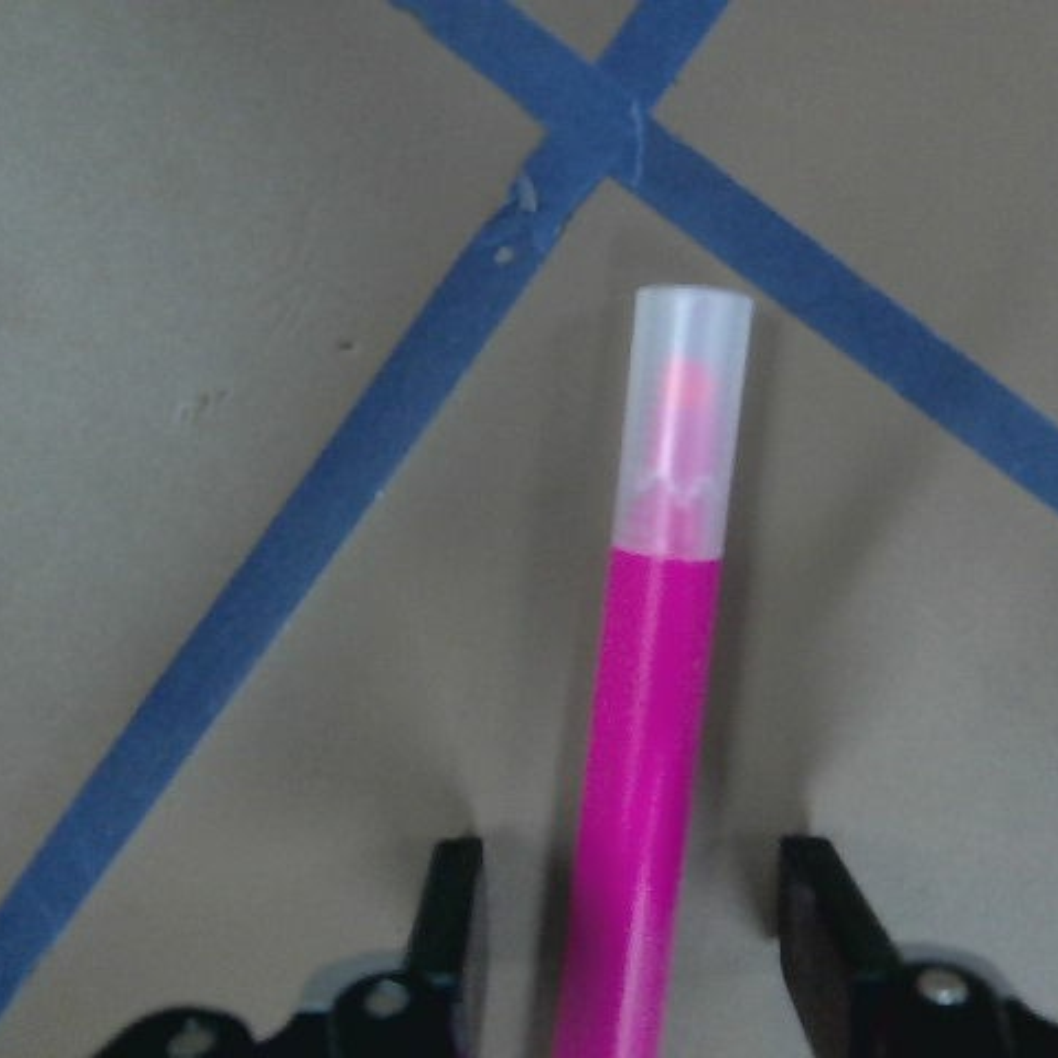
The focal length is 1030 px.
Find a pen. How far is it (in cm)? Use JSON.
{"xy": [691, 329], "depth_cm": 13.6}
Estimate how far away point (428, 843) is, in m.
0.153
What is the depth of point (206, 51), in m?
0.140
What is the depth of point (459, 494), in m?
0.147
